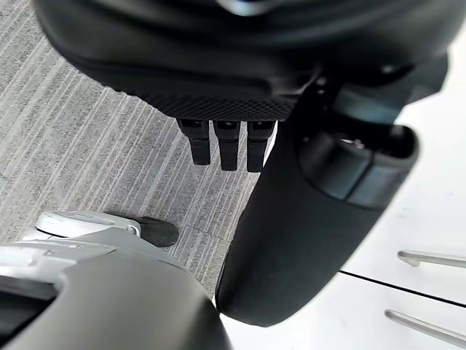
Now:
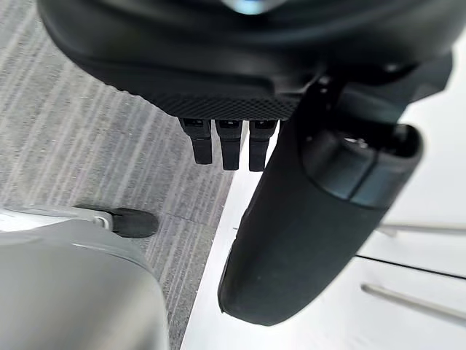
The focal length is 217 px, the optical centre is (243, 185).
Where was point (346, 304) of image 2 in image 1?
[369, 329]
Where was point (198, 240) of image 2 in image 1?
[214, 254]
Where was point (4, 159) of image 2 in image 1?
[45, 164]
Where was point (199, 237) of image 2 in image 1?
[214, 250]
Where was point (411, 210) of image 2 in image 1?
[436, 243]
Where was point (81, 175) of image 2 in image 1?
[112, 183]
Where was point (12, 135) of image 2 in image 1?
[54, 143]
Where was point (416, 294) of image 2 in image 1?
[439, 323]
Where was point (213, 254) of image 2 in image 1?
hidden
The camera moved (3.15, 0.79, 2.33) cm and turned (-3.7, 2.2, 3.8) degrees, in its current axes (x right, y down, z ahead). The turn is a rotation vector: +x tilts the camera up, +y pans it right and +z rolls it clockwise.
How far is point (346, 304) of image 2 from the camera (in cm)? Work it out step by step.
Same point in image 1: (369, 329)
Lens distortion: small
With the camera's turn undone = (369, 329) rotated by (3.7, -2.2, -3.8) degrees = (362, 299)
Parallax in x = 362 - 346 = 16 px
Pixels from centre = 362 - 243 = 119 px
Depth = (focal length × move right - pixels from centre × move ahead) / parallax = (217 × 3.15 - 119 × 2.33) / 16 = (683.55 - 277.27) / 16 = 406.28 / 16 = 25.4 cm
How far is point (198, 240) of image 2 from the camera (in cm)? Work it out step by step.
Same point in image 1: (214, 254)
Lens distortion: small
With the camera's turn undone = (214, 254) rotated by (3.7, -2.2, -3.8) degrees = (210, 241)
Parallax in x = 210 - 198 = 12 px
Pixels from centre = 210 - 243 = -33 px
Depth = (focal length × move right - pixels from centre × move ahead) / parallax = (217 × 3.15 - (-33) × 2.33) / 12 = (683.55 - (-76.89)) / 12 = 760.44 / 12 = 63.4 cm
